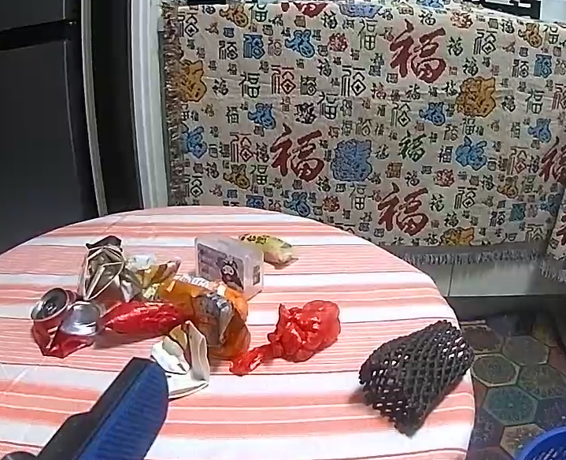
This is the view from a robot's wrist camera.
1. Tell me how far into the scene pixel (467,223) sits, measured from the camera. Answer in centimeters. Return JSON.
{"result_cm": 107}
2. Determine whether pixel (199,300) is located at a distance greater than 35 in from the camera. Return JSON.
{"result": false}
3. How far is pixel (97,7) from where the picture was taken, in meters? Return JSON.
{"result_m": 0.90}
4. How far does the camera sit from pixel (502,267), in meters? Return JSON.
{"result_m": 1.12}
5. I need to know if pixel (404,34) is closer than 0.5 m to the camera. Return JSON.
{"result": false}
